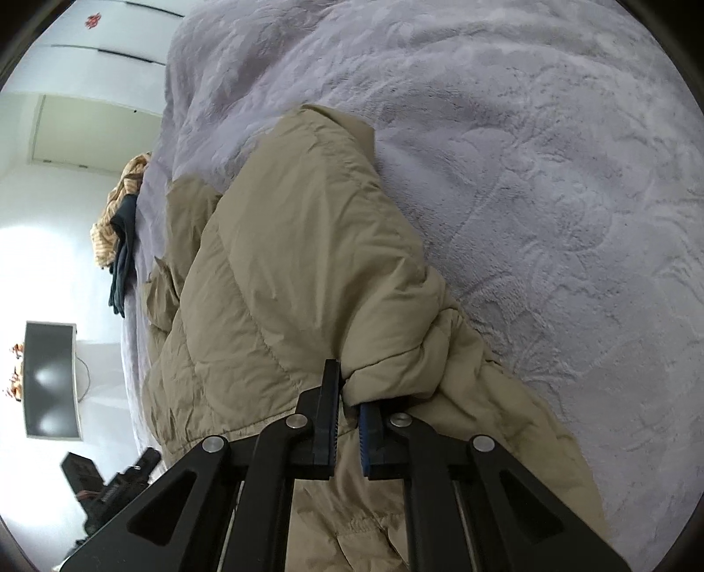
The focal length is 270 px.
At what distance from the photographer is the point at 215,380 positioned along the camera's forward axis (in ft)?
0.468

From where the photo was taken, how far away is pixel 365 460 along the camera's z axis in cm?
6.7

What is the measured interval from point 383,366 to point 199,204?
0.843 feet

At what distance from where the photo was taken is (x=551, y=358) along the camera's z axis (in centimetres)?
8.6

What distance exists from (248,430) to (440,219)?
0.152 metres

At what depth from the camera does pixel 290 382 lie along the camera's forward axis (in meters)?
0.126

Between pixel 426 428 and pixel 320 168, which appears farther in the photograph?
pixel 320 168

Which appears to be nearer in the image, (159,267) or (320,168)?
(320,168)

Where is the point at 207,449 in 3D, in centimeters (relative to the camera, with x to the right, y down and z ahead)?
(-3.9, 4.2, 6.0)

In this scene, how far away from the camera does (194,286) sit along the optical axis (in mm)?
181

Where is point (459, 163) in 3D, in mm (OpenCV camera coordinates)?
(60, -71, 120)

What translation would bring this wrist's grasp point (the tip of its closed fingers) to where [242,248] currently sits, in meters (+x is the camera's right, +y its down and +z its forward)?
(-0.056, -0.064, 0.006)

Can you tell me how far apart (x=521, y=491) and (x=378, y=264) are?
0.089m

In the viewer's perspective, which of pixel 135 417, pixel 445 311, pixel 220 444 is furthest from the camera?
pixel 135 417

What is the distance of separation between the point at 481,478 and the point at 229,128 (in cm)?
45.9

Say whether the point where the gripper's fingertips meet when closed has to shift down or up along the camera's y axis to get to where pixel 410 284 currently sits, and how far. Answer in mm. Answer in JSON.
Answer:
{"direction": "up", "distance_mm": 42}

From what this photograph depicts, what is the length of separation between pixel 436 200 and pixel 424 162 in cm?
2.7

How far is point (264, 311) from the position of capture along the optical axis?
0.124m

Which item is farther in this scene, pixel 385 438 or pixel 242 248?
pixel 242 248

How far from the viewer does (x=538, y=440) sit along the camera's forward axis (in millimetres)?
77

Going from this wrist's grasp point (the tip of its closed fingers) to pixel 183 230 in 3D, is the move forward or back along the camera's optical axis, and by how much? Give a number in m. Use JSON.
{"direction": "forward", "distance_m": 0.112}

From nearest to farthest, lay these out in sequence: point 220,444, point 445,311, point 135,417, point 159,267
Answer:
1. point 220,444
2. point 445,311
3. point 159,267
4. point 135,417

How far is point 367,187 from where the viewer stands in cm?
10.9

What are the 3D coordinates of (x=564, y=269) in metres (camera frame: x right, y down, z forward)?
(0.091, -0.013, 0.085)

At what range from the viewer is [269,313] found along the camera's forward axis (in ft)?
0.401

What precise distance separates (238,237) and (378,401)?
11.2cm

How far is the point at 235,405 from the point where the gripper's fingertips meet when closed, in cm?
6.5
